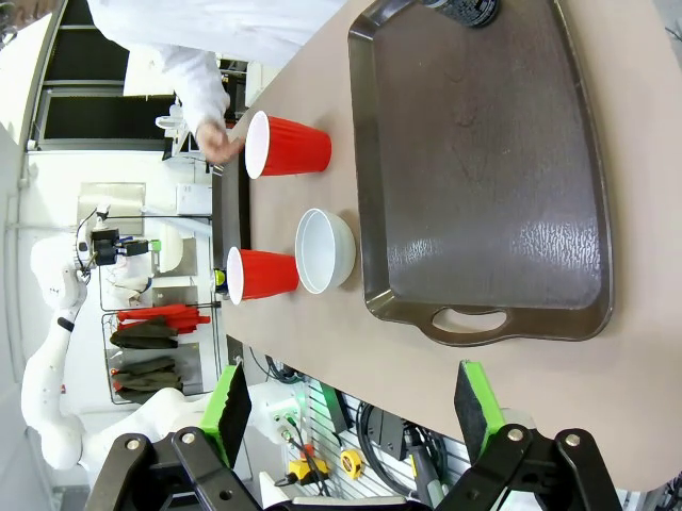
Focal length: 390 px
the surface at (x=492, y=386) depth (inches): 12.5
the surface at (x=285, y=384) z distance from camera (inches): 40.4
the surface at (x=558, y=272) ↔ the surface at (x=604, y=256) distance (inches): 1.7
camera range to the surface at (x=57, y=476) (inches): 112.0
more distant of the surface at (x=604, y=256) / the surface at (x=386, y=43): surface at (x=386, y=43)
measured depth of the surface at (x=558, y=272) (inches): 10.4
